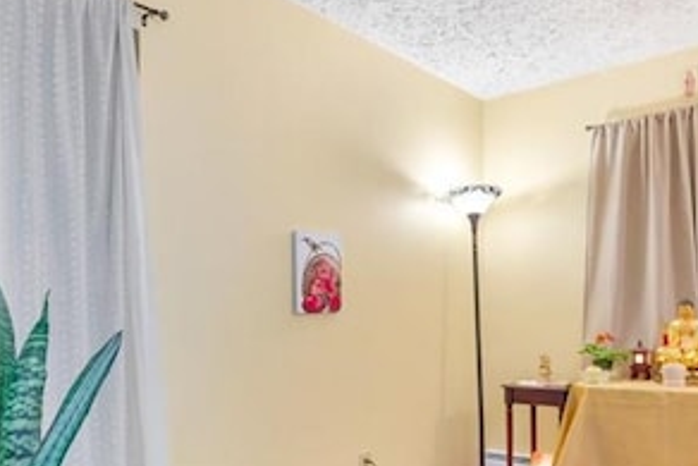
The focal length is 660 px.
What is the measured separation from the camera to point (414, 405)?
330 centimetres

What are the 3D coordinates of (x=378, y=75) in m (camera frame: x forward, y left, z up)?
(3.28, -0.16, 0.74)

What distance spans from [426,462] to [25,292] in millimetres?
2208

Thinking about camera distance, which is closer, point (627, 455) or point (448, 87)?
point (627, 455)

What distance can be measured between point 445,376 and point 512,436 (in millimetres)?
476

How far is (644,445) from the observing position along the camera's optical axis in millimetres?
2678

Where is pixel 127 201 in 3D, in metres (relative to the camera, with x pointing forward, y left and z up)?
(2.10, 0.67, 0.08)

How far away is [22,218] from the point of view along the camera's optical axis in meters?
1.92

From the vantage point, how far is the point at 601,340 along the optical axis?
317cm

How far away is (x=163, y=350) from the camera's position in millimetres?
2235

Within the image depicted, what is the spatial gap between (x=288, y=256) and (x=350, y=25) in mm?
1113

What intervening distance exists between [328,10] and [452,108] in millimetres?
1091

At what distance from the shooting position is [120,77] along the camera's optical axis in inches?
85.5

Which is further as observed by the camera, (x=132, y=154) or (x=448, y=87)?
(x=448, y=87)

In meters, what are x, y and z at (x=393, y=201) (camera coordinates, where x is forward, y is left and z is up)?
(3.29, -0.23, 0.14)

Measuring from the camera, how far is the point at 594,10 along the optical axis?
289 centimetres

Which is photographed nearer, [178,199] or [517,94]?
[178,199]

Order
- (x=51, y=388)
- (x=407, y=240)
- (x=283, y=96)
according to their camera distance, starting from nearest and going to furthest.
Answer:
1. (x=51, y=388)
2. (x=283, y=96)
3. (x=407, y=240)

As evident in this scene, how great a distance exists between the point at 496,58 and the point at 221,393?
2.15m

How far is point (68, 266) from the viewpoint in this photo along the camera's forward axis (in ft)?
6.47

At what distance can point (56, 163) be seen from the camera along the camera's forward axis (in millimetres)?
2006

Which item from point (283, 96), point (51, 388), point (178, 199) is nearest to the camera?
point (51, 388)

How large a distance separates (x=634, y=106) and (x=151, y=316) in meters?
2.64
